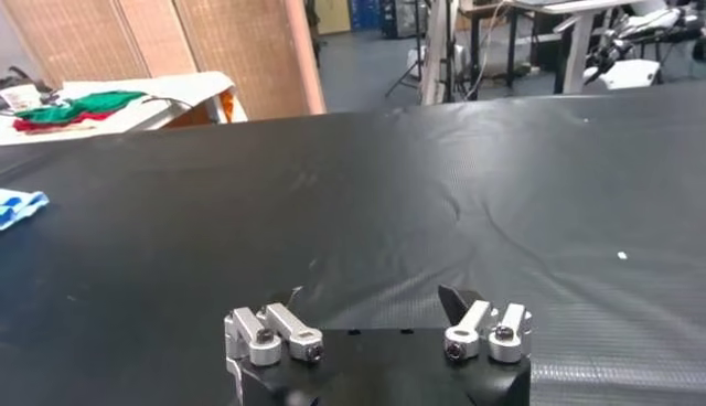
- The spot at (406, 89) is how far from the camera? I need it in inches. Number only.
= 140.7
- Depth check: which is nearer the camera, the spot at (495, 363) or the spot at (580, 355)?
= spot at (495, 363)
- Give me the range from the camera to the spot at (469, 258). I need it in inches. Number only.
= 11.9
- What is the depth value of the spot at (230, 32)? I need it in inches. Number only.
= 71.0
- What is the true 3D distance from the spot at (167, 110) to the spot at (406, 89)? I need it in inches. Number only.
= 114.2
